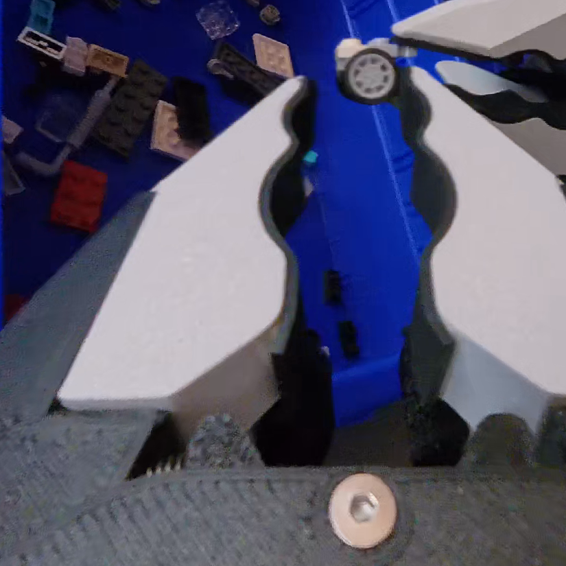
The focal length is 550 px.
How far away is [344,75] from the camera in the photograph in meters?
0.129

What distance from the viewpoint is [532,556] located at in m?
0.053

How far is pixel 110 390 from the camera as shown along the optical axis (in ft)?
0.240

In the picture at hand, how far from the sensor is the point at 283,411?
191mm

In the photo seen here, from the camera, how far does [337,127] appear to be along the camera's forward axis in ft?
0.954

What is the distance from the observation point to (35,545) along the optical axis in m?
0.059

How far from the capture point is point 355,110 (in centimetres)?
28.2

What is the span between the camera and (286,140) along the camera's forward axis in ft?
0.338

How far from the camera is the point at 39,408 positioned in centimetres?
7.3
